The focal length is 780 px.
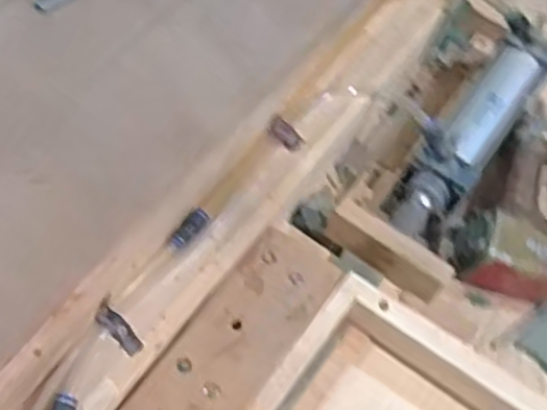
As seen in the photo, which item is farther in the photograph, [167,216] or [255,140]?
[255,140]

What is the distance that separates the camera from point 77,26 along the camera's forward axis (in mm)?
669

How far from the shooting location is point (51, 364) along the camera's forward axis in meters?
0.579

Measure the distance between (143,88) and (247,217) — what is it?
14.4 cm

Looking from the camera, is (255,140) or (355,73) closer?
(255,140)

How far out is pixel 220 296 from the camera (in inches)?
26.12

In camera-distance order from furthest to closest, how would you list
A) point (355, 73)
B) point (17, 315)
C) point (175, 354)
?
point (355, 73), point (175, 354), point (17, 315)

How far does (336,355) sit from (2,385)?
29.8 centimetres

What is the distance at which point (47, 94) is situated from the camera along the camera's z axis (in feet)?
2.041

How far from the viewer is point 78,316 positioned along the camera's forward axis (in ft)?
1.915

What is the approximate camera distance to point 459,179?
76.2cm

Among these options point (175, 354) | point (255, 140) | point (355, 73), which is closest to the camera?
point (175, 354)

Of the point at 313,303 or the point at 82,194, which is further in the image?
the point at 313,303

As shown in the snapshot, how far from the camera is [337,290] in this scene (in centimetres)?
68.3

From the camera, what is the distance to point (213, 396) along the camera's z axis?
618 mm

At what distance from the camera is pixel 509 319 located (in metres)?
0.780

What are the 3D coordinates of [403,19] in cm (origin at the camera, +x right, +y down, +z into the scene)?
(12.9, -18.8, 82.4)

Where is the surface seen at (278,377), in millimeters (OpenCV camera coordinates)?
(3, 142, 643)

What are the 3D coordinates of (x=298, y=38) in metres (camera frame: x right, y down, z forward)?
(0.020, -0.149, 0.711)

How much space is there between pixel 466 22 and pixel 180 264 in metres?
0.481

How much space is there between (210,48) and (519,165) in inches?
13.28

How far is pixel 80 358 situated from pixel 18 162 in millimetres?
162
